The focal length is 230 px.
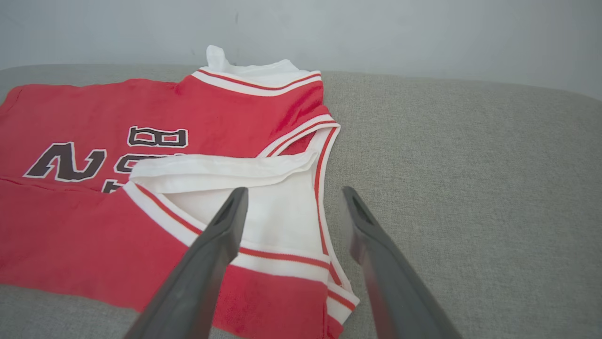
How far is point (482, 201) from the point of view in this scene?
0.563 ft

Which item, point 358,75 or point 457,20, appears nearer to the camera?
point 358,75

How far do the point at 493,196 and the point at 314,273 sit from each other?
0.149 meters

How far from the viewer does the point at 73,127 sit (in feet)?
0.766

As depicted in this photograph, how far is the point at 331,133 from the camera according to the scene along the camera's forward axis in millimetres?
212

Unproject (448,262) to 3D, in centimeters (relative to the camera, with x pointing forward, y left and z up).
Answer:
(14.7, -9.5, -6.1)

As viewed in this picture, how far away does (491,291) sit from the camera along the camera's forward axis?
0.137 metres

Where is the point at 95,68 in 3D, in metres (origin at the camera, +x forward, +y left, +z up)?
(0.345, 0.316, 0.154)

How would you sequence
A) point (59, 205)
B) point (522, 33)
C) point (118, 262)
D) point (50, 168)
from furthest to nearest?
point (522, 33)
point (50, 168)
point (59, 205)
point (118, 262)

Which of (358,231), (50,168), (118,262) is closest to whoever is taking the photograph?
(358,231)

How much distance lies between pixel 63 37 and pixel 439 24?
0.789 metres

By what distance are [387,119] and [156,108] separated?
9.32 inches

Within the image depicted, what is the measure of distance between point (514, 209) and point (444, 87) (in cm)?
16.3

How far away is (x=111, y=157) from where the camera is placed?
0.204 m

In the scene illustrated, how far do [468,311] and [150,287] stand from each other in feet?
0.634

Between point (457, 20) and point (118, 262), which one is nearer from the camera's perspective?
point (118, 262)

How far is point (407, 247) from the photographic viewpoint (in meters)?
0.153

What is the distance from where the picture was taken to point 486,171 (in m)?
0.188

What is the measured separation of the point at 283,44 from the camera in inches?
17.15

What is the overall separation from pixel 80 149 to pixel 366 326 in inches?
11.15

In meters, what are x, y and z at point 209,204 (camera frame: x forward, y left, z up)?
(0.166, 0.065, -0.026)

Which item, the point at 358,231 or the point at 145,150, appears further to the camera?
the point at 145,150

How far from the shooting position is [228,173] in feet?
0.561
